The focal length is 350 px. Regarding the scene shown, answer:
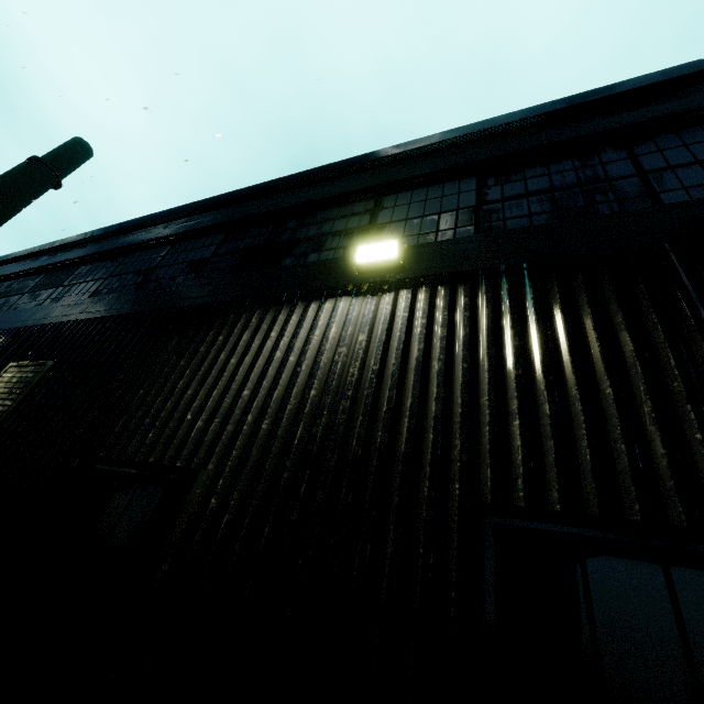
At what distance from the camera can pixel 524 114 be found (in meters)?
4.25

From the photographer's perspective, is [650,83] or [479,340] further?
[650,83]

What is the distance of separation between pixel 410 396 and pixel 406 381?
0.14 m

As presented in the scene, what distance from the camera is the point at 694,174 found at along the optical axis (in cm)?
308

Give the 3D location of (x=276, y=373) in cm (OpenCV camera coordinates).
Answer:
(-66, 19, 306)

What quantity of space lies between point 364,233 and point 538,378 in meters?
2.84

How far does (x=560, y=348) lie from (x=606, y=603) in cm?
138

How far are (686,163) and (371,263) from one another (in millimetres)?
2987

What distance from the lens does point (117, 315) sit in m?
4.89

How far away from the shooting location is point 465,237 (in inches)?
133

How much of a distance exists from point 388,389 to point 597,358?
1330mm

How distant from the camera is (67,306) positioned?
5730 mm

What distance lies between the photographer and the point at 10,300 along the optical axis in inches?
293

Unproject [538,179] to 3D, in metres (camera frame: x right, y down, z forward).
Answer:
(2.02, -1.86, 3.80)

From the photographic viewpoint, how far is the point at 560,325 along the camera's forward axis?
241 cm

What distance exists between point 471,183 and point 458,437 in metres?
3.37

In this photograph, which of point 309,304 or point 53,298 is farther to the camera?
point 53,298

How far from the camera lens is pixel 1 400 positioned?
440 centimetres

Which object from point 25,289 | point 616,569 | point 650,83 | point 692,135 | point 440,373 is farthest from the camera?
point 25,289

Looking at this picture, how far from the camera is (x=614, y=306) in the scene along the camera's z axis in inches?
93.0

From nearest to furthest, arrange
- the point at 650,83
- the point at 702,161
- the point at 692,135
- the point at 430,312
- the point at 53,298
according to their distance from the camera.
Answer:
the point at 430,312 → the point at 702,161 → the point at 692,135 → the point at 650,83 → the point at 53,298

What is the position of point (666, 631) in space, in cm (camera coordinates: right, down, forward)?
(132, 118, 148)

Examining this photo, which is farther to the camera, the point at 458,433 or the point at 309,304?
the point at 309,304
